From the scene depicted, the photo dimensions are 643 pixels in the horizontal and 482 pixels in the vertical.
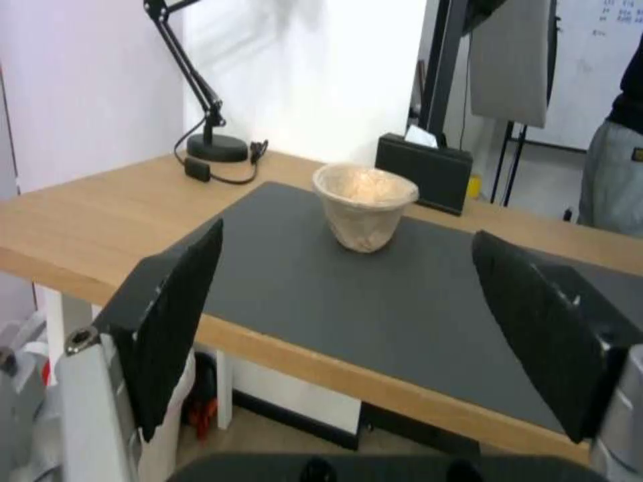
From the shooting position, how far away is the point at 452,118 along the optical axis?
2.704 meters

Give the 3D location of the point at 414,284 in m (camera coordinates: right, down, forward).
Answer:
(0.121, 0.042, 0.420)

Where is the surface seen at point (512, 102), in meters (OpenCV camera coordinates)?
(1.029, -0.563, 1.732)

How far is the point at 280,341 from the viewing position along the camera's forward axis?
0.989ft

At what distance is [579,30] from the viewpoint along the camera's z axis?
7.214 feet

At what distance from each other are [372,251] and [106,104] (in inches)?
32.12

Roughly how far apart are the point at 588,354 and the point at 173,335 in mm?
111

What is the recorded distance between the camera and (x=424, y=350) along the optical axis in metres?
0.319

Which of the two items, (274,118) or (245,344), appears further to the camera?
(274,118)

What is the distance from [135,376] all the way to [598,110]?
3.070 meters

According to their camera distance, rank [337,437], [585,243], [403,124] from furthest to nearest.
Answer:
[337,437], [403,124], [585,243]

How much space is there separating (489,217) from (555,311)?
70.5 cm

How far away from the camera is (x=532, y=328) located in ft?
0.318

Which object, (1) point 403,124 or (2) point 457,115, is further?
(2) point 457,115

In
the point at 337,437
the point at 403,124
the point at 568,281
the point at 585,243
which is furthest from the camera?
the point at 337,437

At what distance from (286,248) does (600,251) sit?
2.104ft

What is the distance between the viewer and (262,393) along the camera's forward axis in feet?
3.965

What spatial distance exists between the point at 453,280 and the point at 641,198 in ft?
3.358

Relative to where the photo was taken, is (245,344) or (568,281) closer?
(568,281)

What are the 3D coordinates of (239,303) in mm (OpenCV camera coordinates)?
(-84, 48, 335)

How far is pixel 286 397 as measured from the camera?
3.894 ft

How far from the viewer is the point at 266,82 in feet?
3.013

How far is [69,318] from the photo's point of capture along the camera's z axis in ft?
1.456
